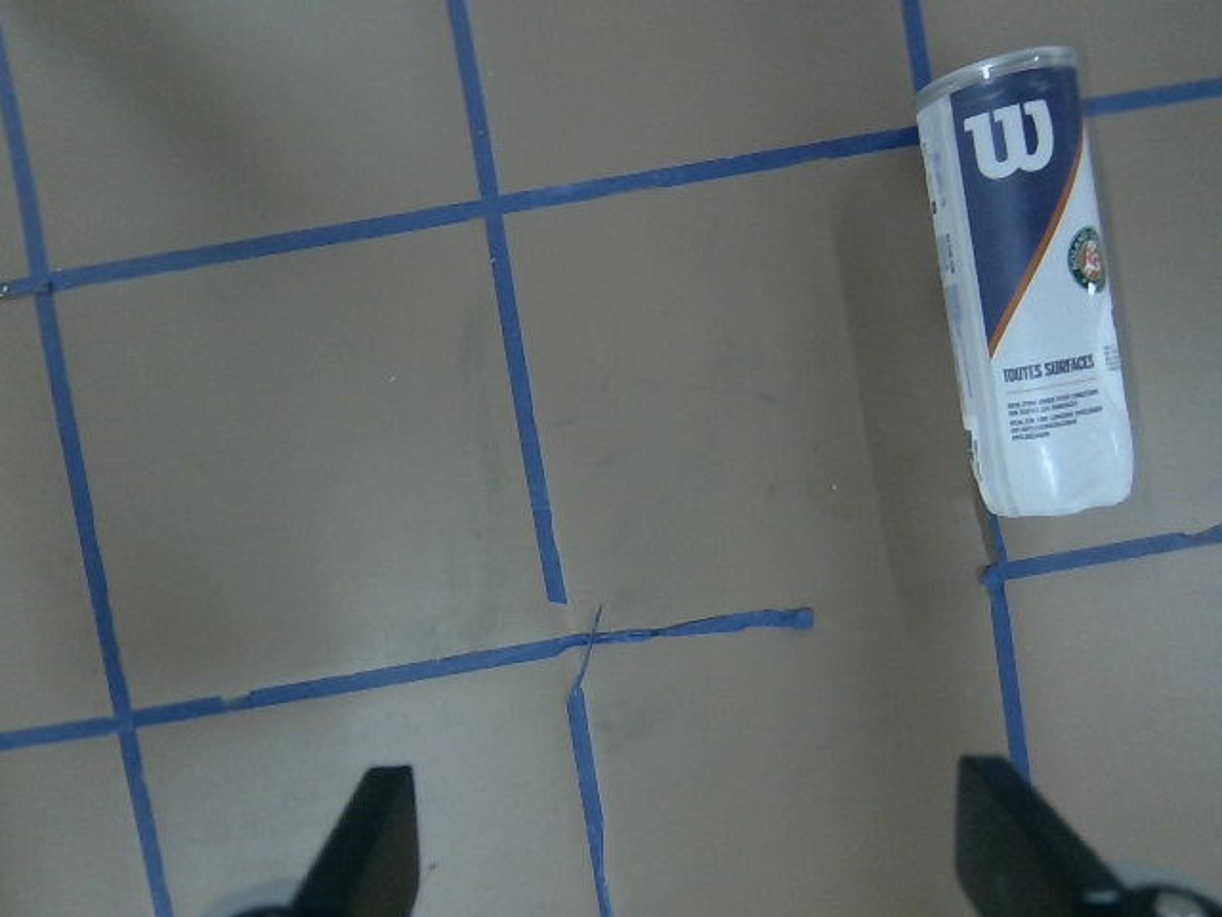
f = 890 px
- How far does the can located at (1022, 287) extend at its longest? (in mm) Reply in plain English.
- The physical length of the can located at (1022, 287) comes to roughly 217 millimetres.
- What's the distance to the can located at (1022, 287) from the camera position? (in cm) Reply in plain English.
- In this image, the depth of the can located at (1022, 287) is roughly 41.4 centimetres.
